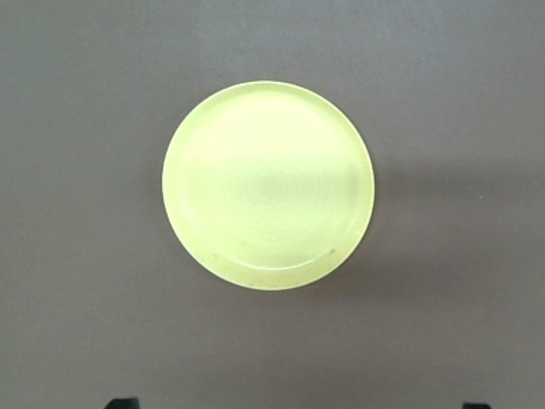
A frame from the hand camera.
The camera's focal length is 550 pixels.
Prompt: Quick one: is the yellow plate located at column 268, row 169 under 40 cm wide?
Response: Yep

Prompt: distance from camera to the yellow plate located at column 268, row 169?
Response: Approximately 48.4 cm

